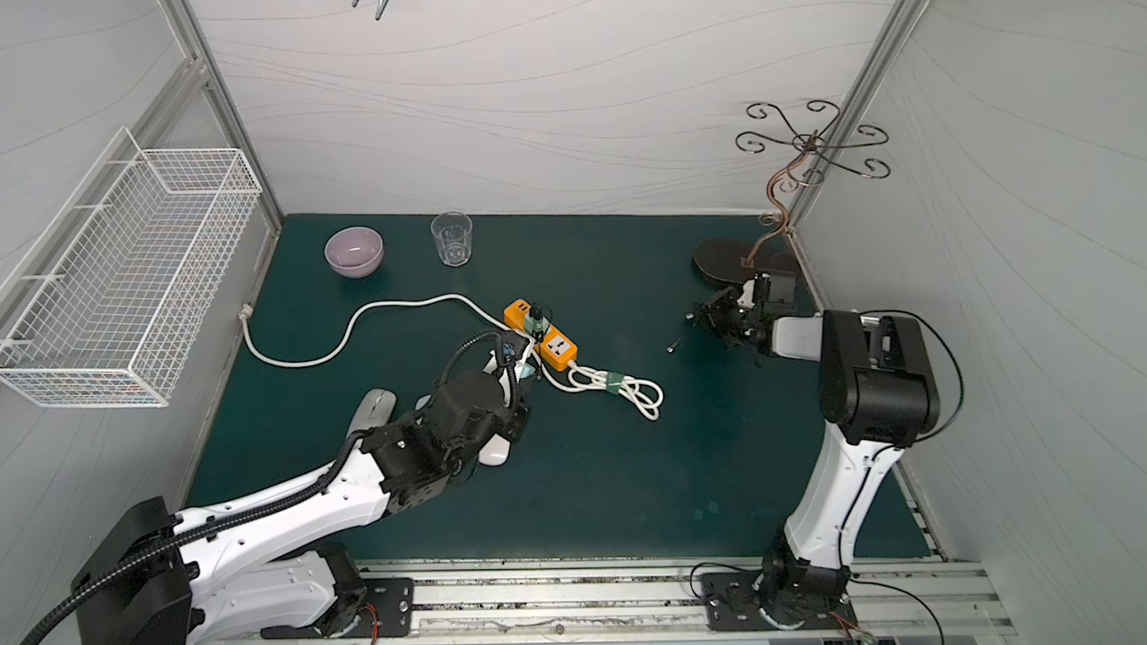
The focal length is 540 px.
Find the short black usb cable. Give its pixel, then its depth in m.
(673, 349), 1.018 m
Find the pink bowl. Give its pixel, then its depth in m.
(354, 252), 1.130 m
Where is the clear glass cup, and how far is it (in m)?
(452, 231), 1.159 m
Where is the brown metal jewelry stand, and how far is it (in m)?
(755, 266), 1.139 m
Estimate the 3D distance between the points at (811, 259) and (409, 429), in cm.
101.9
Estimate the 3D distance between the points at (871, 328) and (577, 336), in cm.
48.9
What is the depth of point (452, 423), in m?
0.565
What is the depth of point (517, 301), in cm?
105.7
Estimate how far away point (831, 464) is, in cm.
60.0
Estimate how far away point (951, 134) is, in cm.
83.9
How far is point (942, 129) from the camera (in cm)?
84.9
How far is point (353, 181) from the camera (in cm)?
120.2
